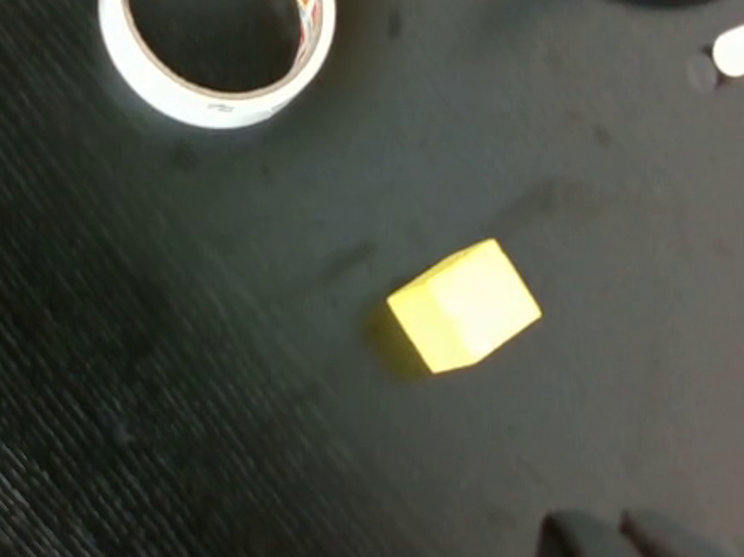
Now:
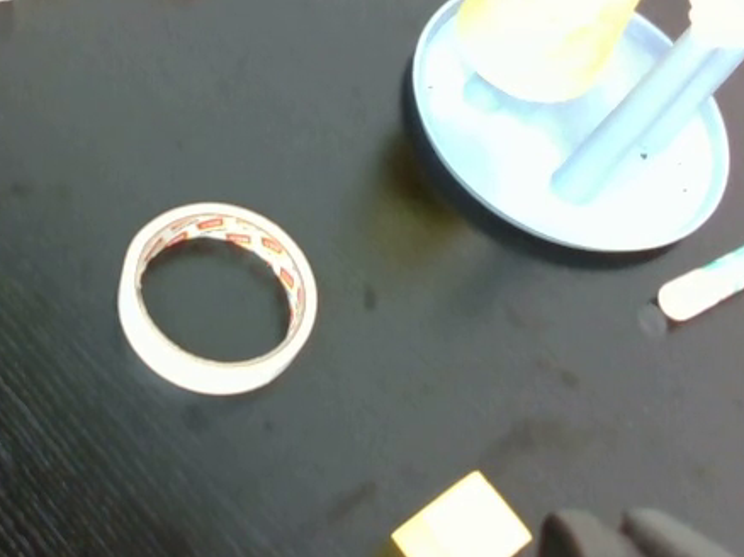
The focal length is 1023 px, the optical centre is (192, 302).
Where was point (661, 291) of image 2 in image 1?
[718, 40]
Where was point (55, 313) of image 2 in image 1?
[23, 13]
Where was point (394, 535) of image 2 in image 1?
[390, 300]
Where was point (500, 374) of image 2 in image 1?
[528, 125]
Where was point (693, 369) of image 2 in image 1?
[735, 132]
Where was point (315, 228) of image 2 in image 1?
out of view
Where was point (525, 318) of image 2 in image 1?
[566, 60]
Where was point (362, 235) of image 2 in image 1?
out of view
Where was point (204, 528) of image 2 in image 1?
[185, 281]
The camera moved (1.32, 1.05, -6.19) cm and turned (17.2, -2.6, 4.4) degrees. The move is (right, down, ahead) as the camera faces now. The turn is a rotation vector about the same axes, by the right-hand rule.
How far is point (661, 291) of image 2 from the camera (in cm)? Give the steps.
Same point in image 1: (718, 40)
Lens distortion: small
With the camera's turn undone = (718, 40) rotated by (-17.2, 2.6, -4.4) degrees = (748, 309)
Disparity in x = 748 - 661 = 87 px
Pixels from centre = 748 - 192 = 556 px
Depth = (focal length * move right - pixels from centre * move ahead) / disparity = (1023 * 1.32 - 556 * (-6.19)) / 87 = (1350.36 - (-3441.64)) / 87 = 4792 / 87 = 55.1 cm
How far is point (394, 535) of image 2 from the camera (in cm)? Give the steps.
Same point in image 1: (390, 300)
Lens distortion: small
With the camera's turn undone = (390, 300) rotated by (-17.2, 2.6, -4.4) degrees = (460, 599)
Disparity in x = 460 - 394 = 66 px
Pixels from centre = 460 - 192 = 268 px
Depth = (focal length * move right - pixels from centre * move ahead) / disparity = (1023 * 1.32 - 268 * (-6.19)) / 66 = (1350.36 - (-1658.92)) / 66 = 3009.28 / 66 = 45.6 cm
